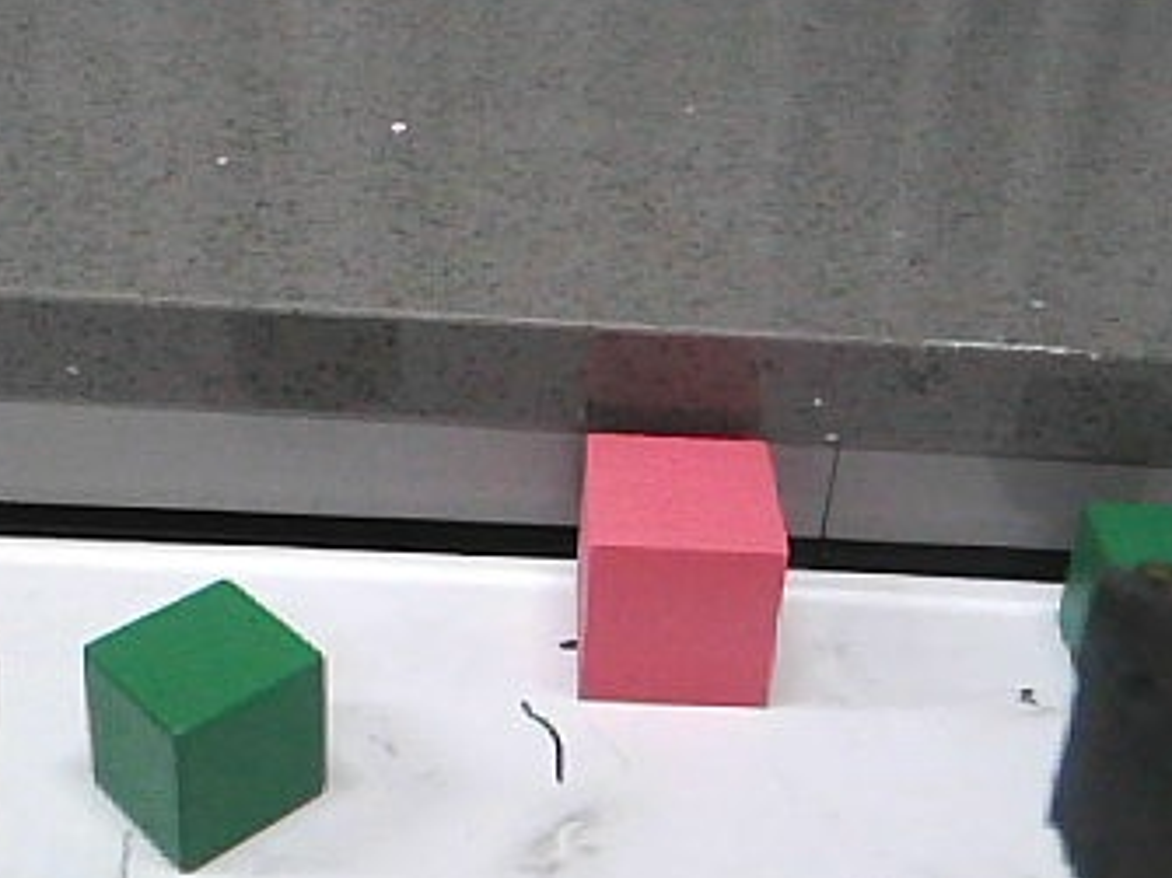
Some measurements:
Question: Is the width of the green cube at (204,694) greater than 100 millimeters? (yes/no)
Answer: no

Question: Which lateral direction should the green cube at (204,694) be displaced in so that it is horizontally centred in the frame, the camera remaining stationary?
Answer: right

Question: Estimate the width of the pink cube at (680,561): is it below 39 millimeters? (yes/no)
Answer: no

